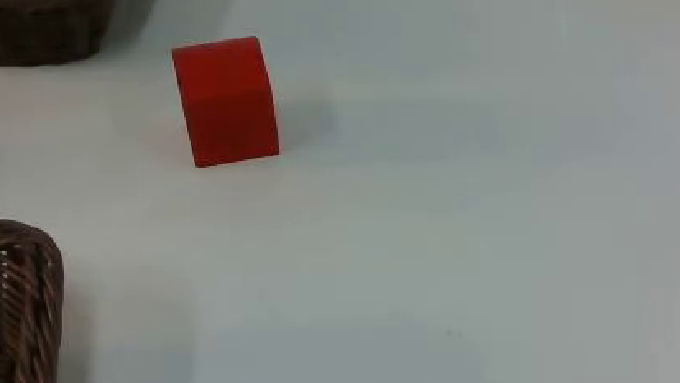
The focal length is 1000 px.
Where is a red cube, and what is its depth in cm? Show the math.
Pixel: (222, 76)
Endpoints: (216, 43), (236, 159)
Apparent size = sqrt((236 - 216)**2 + (159 - 43)**2) = 118 px
True size ~ 6.4 cm
Distance = focal length * true size / apparent size = 1000 * 6.4 / 118 = 54.2 cm
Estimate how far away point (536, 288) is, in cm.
49.9
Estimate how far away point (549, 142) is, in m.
0.569
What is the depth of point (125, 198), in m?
0.555
